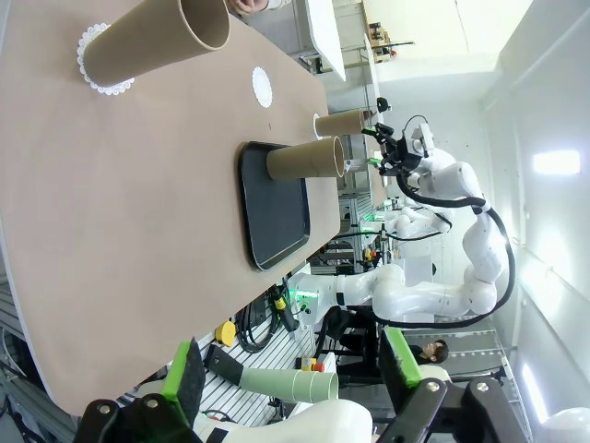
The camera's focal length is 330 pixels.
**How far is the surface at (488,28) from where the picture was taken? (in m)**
3.822 m.

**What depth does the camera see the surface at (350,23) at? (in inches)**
156.0 in.

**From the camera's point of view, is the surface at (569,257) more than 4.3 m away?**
Nope.

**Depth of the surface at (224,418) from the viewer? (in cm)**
68.4 cm.

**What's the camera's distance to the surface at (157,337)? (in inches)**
15.7 in.

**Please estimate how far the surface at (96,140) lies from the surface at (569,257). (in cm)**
374.0 cm.

